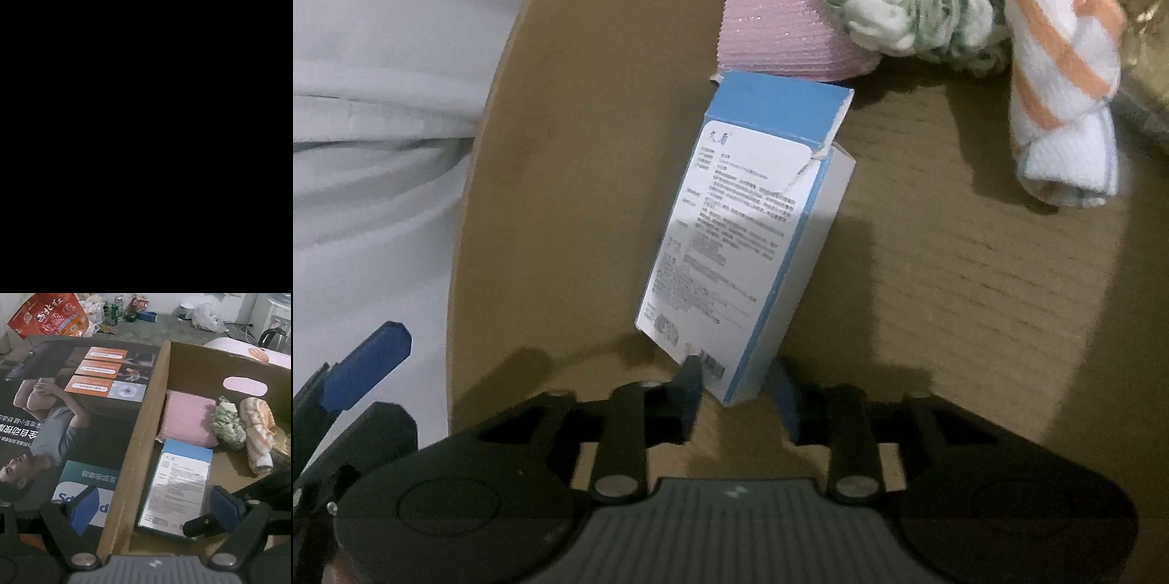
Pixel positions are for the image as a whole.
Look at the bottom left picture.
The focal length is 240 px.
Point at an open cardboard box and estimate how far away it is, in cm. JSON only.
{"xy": [143, 421], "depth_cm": 23.4}
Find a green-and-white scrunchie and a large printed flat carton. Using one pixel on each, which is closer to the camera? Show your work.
Green-and-white scrunchie: at (227, 424), depth ≈ 32.9 cm
Large printed flat carton: at (40, 421), depth ≈ 42.2 cm
Depths: 32.9 < 42.2
Closer: green-and-white scrunchie
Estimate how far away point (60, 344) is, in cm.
59.0
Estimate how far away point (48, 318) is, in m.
1.111
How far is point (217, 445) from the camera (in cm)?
33.7
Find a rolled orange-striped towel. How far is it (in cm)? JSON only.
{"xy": [257, 434], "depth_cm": 32.6}
